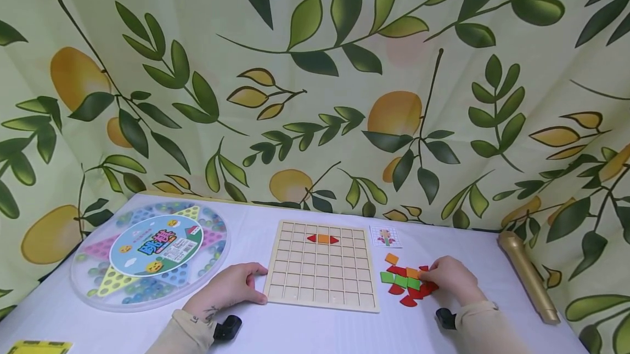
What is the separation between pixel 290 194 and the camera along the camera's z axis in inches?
26.11

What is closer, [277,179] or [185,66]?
[185,66]

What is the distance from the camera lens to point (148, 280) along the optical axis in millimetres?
465

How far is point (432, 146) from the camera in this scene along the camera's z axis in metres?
0.546

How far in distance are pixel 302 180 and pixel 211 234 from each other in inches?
9.89

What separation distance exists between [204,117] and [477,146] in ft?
1.886

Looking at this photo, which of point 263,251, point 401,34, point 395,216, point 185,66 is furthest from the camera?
point 395,216

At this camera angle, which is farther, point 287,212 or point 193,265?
point 287,212

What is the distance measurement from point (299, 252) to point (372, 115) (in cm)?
36.3

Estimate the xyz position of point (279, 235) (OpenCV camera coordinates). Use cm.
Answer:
(-8.5, 15.5, 60.4)

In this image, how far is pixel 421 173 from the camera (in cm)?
59.2

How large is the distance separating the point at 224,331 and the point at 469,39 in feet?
2.092

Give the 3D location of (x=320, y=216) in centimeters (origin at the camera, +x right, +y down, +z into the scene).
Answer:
(1.4, 11.8, 67.8)

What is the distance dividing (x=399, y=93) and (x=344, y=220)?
0.369 meters

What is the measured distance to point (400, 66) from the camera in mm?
438

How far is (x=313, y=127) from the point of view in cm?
53.6

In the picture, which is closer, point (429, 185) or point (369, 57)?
point (369, 57)

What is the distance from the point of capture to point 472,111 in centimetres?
49.2

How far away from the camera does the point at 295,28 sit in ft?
1.365

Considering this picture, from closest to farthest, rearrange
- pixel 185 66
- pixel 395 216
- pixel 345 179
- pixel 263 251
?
pixel 185 66 < pixel 263 251 < pixel 345 179 < pixel 395 216

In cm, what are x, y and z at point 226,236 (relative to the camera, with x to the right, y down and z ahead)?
(-19.9, 15.0, 57.0)

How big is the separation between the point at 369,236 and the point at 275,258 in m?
0.239

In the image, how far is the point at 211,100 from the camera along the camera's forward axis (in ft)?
1.648
